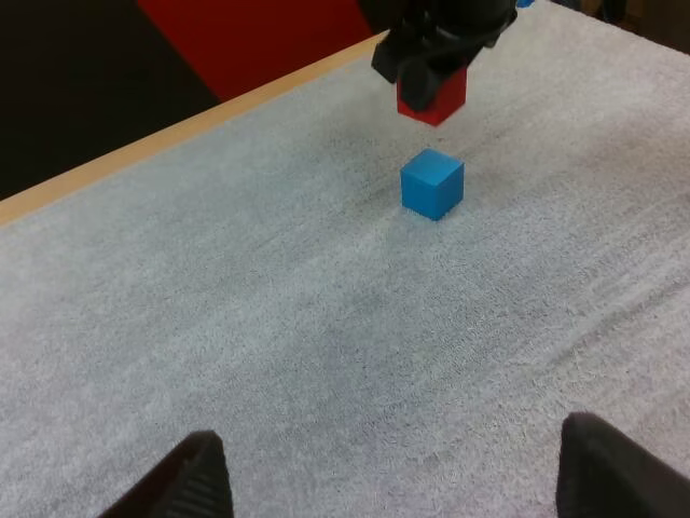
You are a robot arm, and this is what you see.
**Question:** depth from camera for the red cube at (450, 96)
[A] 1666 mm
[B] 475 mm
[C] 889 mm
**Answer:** B

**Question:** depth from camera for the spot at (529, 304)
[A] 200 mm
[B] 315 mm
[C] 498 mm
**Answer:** C

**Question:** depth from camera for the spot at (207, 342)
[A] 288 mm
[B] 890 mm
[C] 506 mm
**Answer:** C

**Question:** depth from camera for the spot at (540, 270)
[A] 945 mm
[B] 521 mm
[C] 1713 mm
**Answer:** B

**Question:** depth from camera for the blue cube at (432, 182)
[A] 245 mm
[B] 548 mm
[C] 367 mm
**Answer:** B

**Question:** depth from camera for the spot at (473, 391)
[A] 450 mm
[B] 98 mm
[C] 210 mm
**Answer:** A

